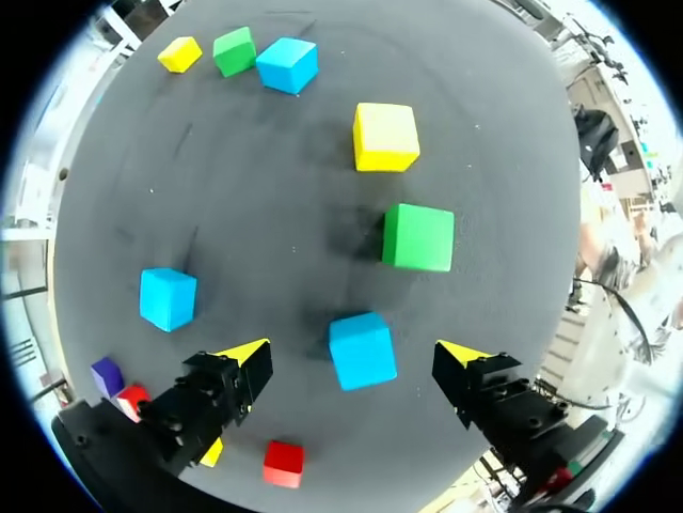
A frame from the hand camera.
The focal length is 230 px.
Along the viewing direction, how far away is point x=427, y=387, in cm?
approximately 14.1cm
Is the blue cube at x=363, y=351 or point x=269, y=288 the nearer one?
the blue cube at x=363, y=351
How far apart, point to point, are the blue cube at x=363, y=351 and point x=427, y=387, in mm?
approximately 81mm
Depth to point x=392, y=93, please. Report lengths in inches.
approximately 5.1in
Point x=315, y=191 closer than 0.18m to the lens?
yes
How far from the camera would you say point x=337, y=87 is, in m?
approximately 0.125m
